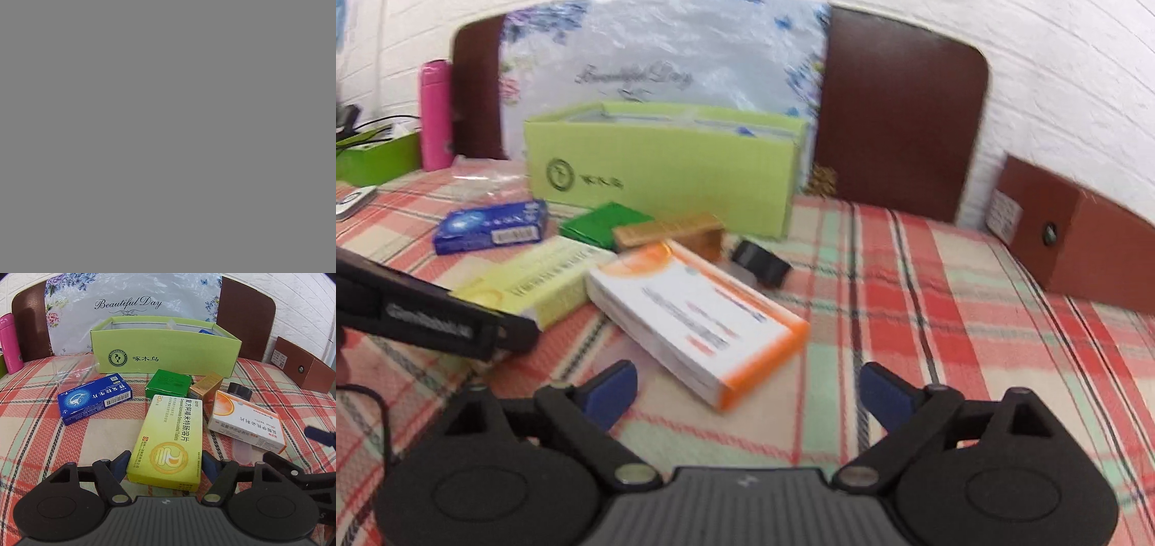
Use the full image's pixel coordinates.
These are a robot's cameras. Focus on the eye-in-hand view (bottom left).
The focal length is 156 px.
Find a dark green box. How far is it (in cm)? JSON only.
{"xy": [168, 384], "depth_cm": 23.4}
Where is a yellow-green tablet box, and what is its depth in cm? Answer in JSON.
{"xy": [170, 441], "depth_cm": 14.4}
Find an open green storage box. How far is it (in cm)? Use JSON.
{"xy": [165, 356], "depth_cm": 26.6}
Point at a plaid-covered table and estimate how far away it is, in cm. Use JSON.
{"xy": [37, 437], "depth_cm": 15.9}
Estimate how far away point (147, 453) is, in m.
0.136
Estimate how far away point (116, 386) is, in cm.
22.1
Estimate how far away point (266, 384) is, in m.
0.321
